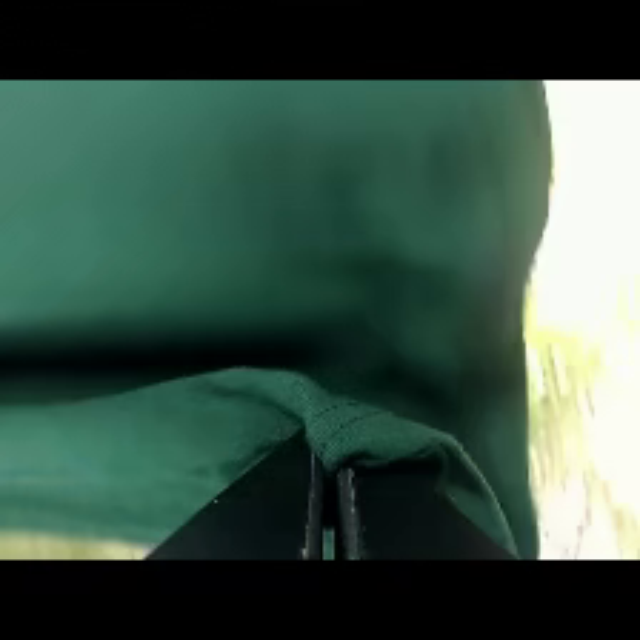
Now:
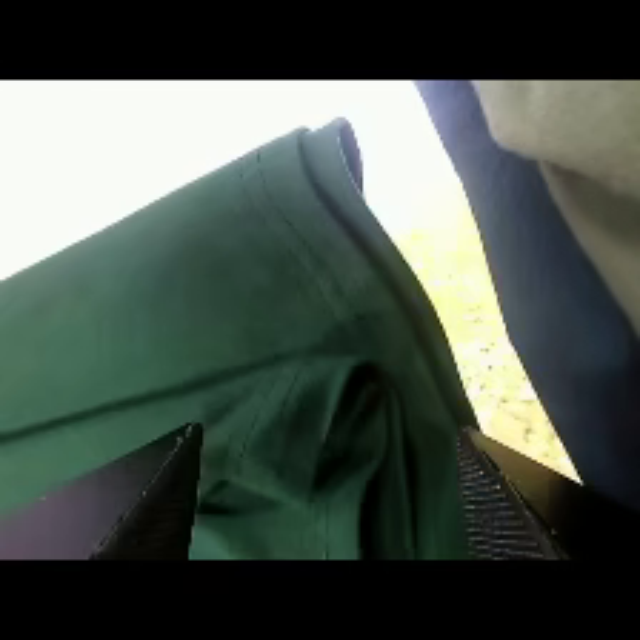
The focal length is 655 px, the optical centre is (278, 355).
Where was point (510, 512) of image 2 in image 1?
on the gripper
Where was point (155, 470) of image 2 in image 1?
on the gripper
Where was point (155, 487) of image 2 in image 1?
on the gripper
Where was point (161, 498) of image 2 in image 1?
on the gripper
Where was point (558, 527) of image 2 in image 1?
on the gripper
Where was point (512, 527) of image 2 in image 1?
on the gripper
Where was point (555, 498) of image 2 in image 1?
on the gripper
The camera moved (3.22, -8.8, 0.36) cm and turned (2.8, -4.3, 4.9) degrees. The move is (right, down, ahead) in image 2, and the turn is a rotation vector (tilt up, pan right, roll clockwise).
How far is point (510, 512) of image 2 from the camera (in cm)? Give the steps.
Same point in image 1: it moves with the camera, so can't triangulate
Depth ~ 14.2 cm
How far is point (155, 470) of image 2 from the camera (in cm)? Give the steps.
Same point in image 1: it moves with the camera, so can't triangulate
Depth ~ 14.6 cm
